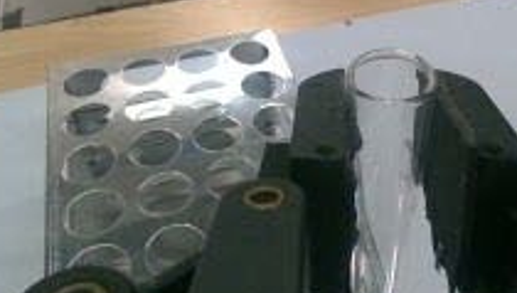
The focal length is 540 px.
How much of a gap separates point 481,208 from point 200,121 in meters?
0.150

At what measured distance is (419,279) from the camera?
0.244 metres

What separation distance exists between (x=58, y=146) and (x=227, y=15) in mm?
248

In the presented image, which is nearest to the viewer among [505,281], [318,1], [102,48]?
[505,281]

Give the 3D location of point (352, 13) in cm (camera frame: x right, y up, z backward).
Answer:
(7.9, 11.0, -43.0)

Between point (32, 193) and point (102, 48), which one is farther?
point (102, 48)

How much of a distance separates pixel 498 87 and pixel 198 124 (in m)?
0.216

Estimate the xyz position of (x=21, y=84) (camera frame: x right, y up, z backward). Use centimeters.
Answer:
(-15.9, 4.3, -38.4)

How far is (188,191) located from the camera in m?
0.193

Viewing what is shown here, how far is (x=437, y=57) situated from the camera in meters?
0.355

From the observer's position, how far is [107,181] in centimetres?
19.9

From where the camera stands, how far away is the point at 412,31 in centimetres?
37.6

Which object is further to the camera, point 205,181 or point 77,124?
point 77,124

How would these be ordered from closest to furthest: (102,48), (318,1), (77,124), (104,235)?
(104,235) < (77,124) < (102,48) < (318,1)

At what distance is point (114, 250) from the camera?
0.589ft

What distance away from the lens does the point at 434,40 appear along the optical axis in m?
0.368

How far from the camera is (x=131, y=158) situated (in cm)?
20.5

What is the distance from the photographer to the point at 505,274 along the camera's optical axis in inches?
3.18

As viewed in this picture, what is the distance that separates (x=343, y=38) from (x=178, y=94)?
18.0 cm

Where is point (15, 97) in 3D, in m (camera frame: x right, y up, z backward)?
(-0.146, 0.031, -0.346)

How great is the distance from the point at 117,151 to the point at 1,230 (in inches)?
4.17

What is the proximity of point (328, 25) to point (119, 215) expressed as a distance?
9.63 inches

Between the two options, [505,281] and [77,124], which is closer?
[505,281]
